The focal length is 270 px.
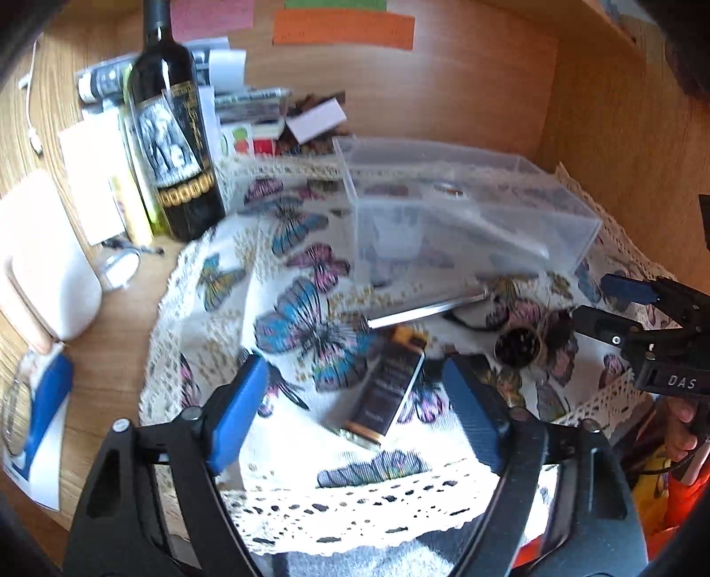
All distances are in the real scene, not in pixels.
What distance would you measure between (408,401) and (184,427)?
0.12 metres

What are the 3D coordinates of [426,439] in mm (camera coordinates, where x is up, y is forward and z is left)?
(-82, 126, -38)

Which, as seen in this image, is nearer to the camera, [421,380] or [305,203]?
[421,380]

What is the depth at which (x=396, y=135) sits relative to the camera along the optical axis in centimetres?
39.4

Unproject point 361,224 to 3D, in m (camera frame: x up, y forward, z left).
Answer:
(0.039, 0.168, -0.005)

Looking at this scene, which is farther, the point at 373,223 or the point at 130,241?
the point at 130,241

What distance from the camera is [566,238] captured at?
0.20 m

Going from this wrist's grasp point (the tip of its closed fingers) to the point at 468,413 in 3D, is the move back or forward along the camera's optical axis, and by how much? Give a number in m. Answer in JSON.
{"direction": "back", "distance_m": 0.050}

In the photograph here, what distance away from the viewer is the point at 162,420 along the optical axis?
0.12 meters

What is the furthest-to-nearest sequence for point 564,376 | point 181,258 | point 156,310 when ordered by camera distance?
point 181,258, point 156,310, point 564,376

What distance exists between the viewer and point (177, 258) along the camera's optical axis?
0.23m

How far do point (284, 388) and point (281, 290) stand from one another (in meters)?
0.08

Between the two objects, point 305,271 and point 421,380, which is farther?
point 305,271

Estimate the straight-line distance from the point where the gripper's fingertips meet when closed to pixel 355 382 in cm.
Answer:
2.8

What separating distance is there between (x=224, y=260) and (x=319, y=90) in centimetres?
29.3

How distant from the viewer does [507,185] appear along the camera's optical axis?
14.08 inches

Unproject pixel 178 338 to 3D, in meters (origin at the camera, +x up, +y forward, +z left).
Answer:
(-0.036, 0.157, 0.122)

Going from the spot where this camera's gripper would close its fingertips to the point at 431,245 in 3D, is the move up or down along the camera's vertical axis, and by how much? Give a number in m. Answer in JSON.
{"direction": "up", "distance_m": 0.064}

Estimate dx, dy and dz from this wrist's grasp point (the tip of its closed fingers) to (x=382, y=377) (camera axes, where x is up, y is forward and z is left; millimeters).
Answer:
(-15, 12, -15)

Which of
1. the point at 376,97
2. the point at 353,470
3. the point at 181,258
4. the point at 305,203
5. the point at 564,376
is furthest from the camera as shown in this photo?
the point at 376,97

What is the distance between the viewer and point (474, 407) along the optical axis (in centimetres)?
7.8

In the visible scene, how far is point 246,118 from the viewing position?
0.24 metres

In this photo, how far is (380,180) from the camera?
345mm

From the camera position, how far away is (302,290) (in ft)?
0.65

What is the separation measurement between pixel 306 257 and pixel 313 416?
0.431 feet

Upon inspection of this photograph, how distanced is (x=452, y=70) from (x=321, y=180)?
29.9 centimetres

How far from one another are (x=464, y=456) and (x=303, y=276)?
0.551 feet
